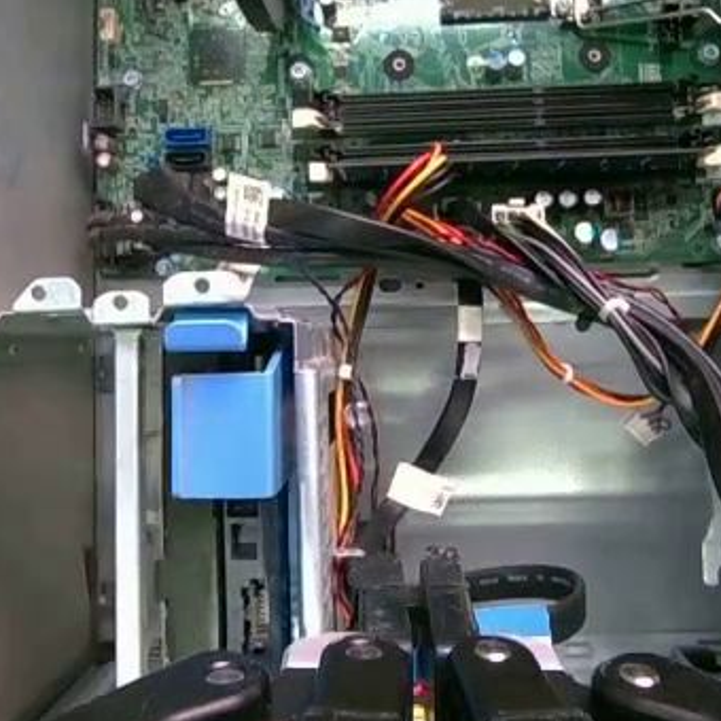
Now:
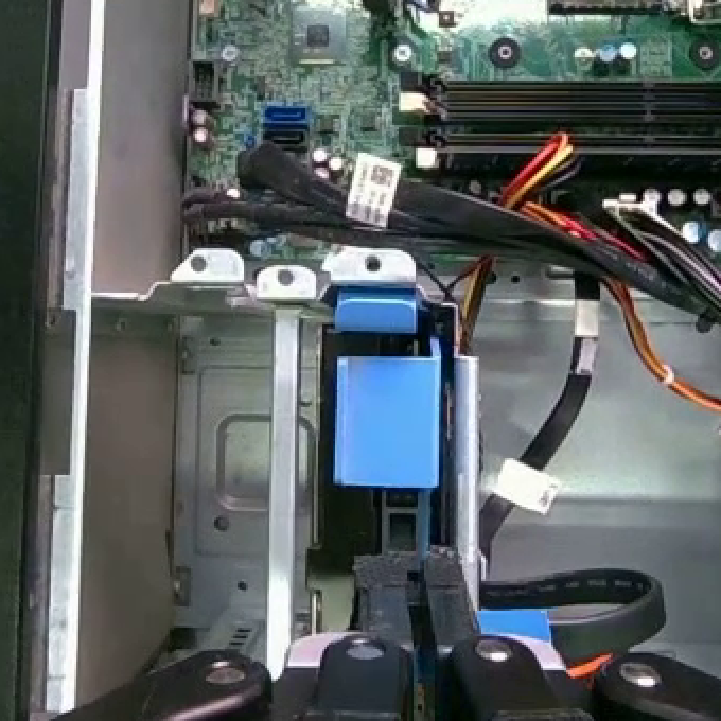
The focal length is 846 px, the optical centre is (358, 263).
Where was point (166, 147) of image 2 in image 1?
[70, 172]
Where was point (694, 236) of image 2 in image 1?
[587, 236]
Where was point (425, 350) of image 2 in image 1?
[264, 365]
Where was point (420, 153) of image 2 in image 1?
[313, 168]
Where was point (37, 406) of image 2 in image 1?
out of view
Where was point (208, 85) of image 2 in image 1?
[110, 110]
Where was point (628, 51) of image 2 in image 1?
[517, 58]
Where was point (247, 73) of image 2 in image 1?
[149, 96]
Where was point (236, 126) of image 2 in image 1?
[141, 148]
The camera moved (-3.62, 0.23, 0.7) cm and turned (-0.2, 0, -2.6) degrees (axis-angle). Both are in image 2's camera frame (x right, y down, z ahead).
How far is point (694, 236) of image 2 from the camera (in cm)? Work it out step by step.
In image 1: (587, 236)
Lens distortion: small
With the camera's turn undone = (587, 236) rotated by (0.2, 0, 2.6) degrees = (588, 243)
Disparity in x = 588 − 694 = -106 px
Pixels from centre = 588 − 358 = 230 px
Depth = (focal length × move right − pixels from centre × move ahead) ÷ disparity = (846 × (-3.62) − 230 × 0.7) ÷ (-106) = (-3062.52 − 161) ÷ (-106) = -3223.52 ÷ (-106) = 30.4 cm
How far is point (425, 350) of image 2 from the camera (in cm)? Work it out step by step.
In image 1: (264, 365)
Lens distortion: small
With the camera's turn undone = (264, 365) rotated by (0.2, 0, 2.6) degrees = (260, 358)
Disparity in x = 260 − 425 = -165 px
Pixels from centre = 260 − 358 = -98 px
Depth = (focal length × move right − pixels from centre × move ahead) ÷ disparity = (846 × (-3.62) − (-98) × 0.7) ÷ (-165) = (-3062.52 − (-68.6)) ÷ (-165) = -2993.92 ÷ (-165) = 18.1 cm
